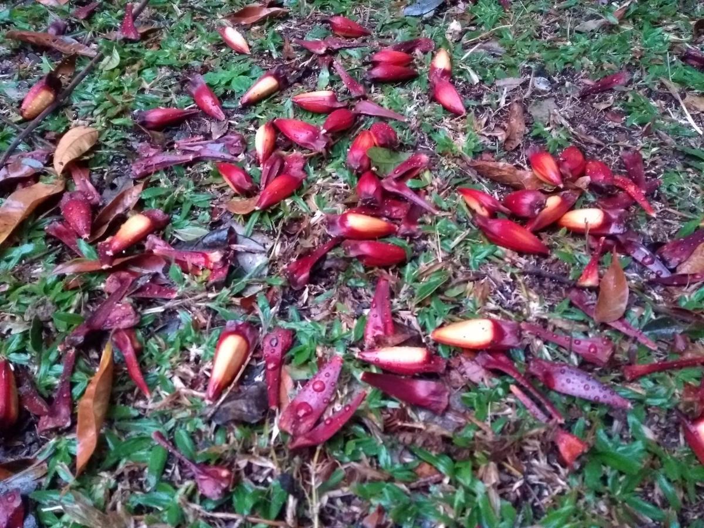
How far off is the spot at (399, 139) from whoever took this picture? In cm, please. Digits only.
64.3
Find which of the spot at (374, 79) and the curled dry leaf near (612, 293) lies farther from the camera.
spot at (374, 79)
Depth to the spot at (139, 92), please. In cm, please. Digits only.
70.3
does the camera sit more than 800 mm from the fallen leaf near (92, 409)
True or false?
False.
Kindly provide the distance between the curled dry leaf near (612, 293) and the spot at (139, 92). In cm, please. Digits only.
40.6
